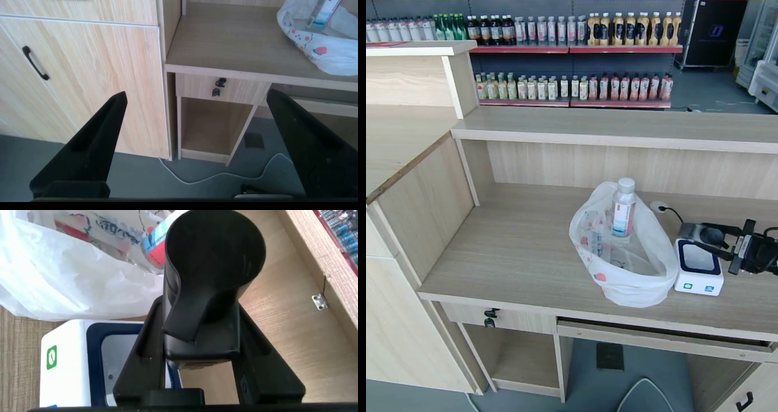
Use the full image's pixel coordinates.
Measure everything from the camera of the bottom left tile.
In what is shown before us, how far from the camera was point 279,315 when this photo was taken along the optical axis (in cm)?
37.7

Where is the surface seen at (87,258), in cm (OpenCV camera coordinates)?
(-7.8, -4.4, 15.4)

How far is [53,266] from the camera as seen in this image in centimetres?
13.4

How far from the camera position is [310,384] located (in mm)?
335

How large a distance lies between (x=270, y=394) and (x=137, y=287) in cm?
16.3

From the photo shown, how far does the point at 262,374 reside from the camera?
0.239 ft

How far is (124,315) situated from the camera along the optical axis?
198 mm

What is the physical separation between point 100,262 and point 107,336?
0.069 metres

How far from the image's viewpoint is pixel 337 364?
1.013 ft

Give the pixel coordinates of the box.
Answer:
(84, 361)

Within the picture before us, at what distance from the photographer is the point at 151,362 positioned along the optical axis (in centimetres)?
8.0

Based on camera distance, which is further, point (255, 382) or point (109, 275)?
point (109, 275)

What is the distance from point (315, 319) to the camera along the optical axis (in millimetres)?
330

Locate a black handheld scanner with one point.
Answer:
(215, 260)

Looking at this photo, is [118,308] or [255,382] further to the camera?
[118,308]

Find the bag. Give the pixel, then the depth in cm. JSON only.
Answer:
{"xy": [73, 271], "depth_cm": 14.3}

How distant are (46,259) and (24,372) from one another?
0.102m

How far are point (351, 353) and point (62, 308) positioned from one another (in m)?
0.418

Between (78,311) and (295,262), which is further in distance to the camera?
(295,262)

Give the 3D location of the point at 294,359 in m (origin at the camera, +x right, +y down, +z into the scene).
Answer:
(0.226, 0.100, 0.356)
